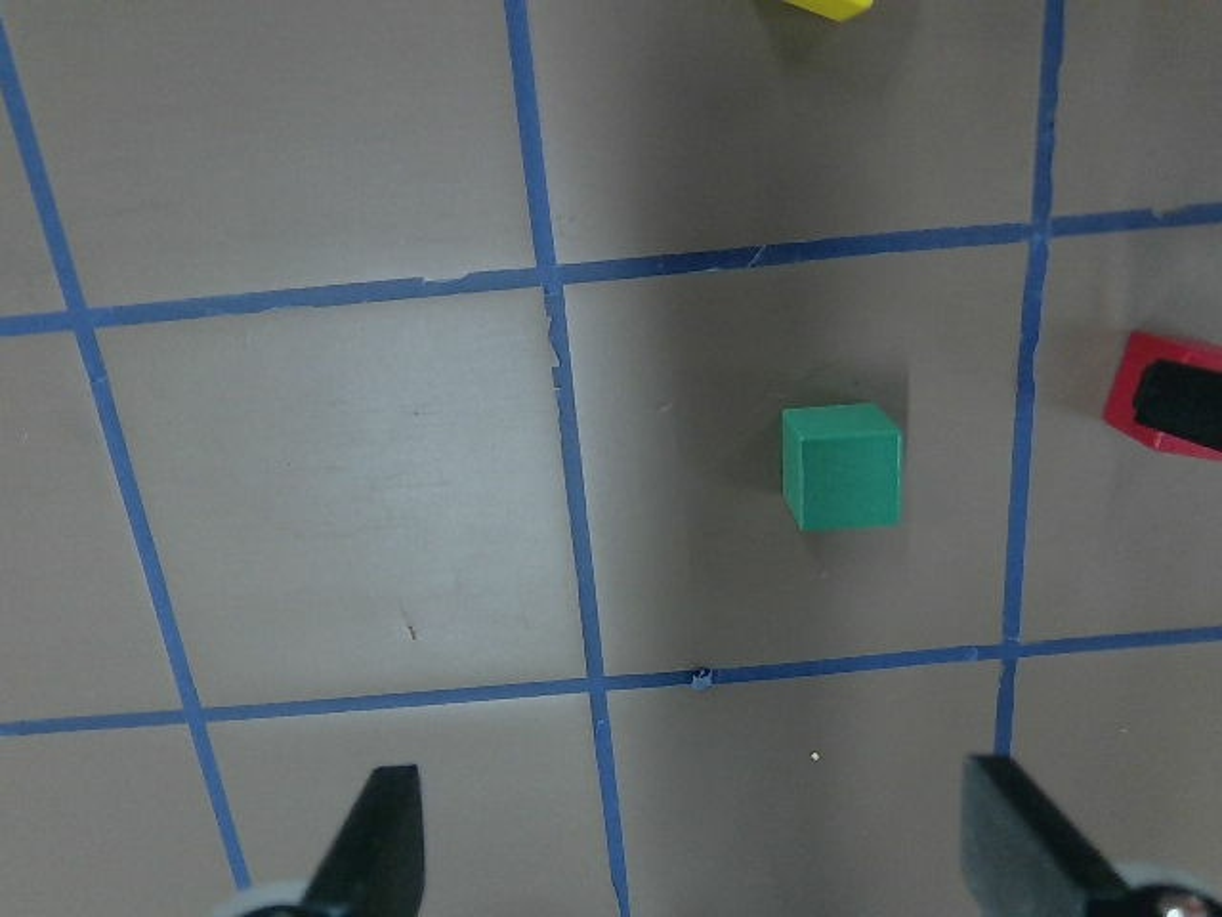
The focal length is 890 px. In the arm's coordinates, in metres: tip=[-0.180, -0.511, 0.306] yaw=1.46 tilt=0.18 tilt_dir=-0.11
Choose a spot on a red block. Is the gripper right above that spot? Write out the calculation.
Red block: at (1148, 348)
Where the gripper would land: (642, 395)
Offset right in the picture ≈ 0.254 m
Offset up in the picture ≈ 0.022 m
Picture right, in the arm's axes = (cos(yaw), sin(yaw)) = (cos(1.46), sin(1.46)) = (0.111, 0.994)
Picture up, in the arm's axes = (-sin(yaw), cos(yaw)) = (-0.994, 0.111)
Move = offset right · picture right + offset up · picture up = 0.254 · (0.111, 0.994) + 0.022 · (-0.994, 0.111) = (0.006, 0.255) m
Target = tip + move = (-0.180, -0.511) + (0.006, 0.255) = (-0.174, -0.256) m
Distance to move = √(0.006² + 0.255²) = 0.255 m
Lined up (within 0.02 m)? 0.255 ≥ 0.02, so no
